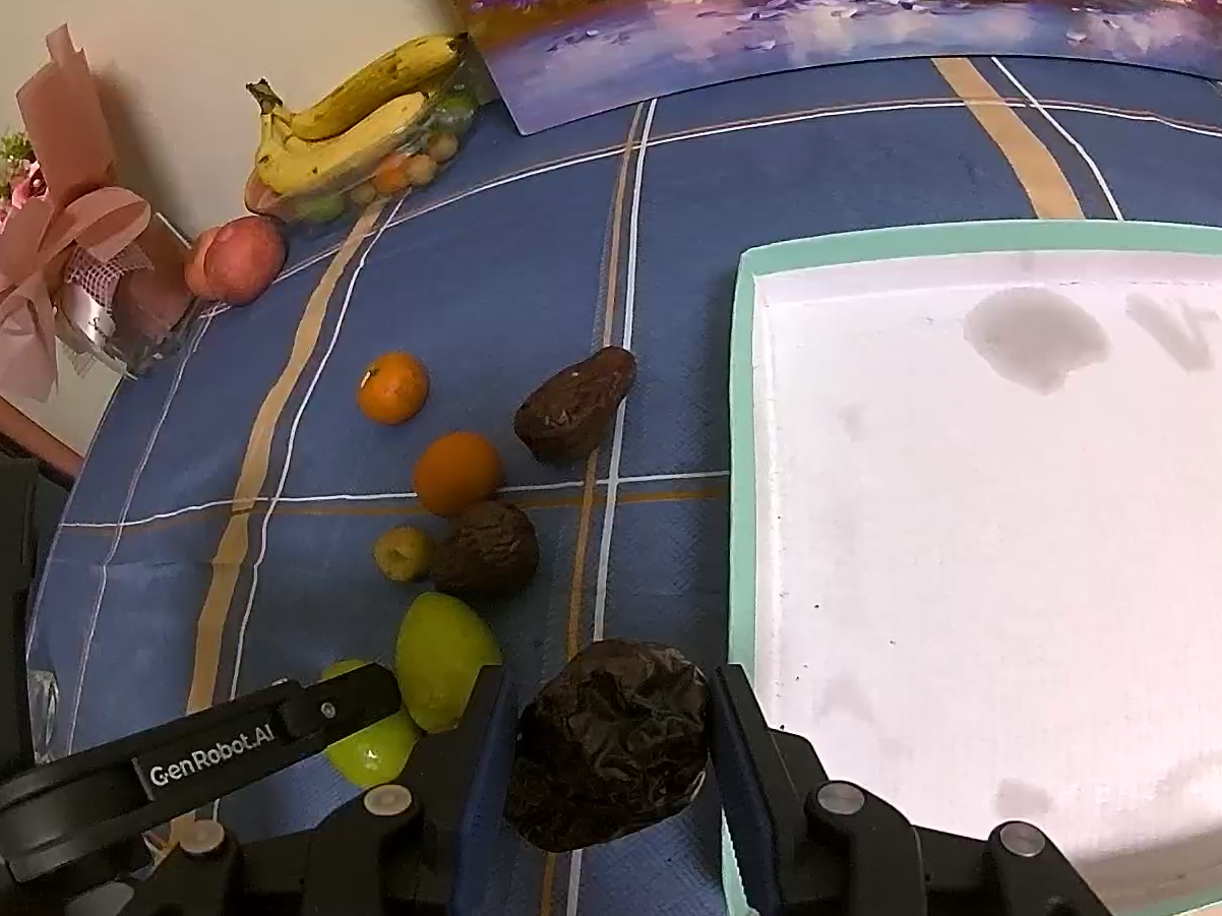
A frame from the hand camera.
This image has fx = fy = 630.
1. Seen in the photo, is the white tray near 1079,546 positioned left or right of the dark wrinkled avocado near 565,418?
Right.
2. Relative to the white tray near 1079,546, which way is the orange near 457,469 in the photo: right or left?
Left.
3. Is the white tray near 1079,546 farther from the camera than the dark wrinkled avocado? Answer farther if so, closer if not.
Closer.
